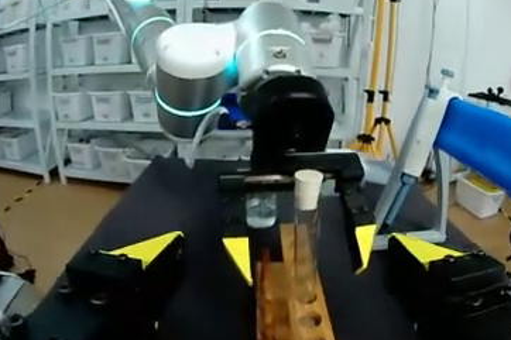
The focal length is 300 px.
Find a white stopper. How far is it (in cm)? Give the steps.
Location: (308, 179)
Opposite edges: (309, 170), (309, 209)
Apparent size = 209 − 170 = 39 px
True size ≈ 3.0 cm
Distance from the camera = focal length × true size / apparent size = 300 × 3.0 / 39 = 23.1 cm
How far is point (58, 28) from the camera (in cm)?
189.0
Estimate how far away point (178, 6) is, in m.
1.71
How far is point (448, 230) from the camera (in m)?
0.50
